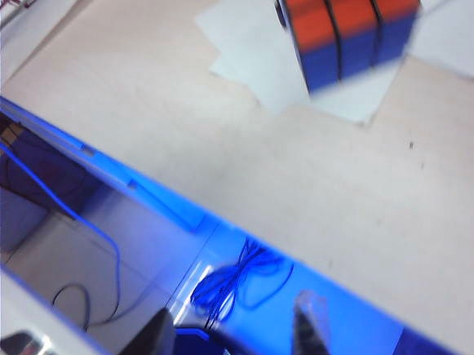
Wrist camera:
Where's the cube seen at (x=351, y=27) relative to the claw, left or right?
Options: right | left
right
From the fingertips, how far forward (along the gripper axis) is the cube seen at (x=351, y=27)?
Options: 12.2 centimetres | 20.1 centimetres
12.2 centimetres
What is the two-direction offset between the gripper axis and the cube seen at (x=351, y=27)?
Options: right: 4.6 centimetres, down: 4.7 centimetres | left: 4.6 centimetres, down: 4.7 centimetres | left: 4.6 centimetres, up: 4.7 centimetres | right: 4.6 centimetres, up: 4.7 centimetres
right: 4.6 centimetres, up: 4.7 centimetres
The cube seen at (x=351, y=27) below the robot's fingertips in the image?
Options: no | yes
no
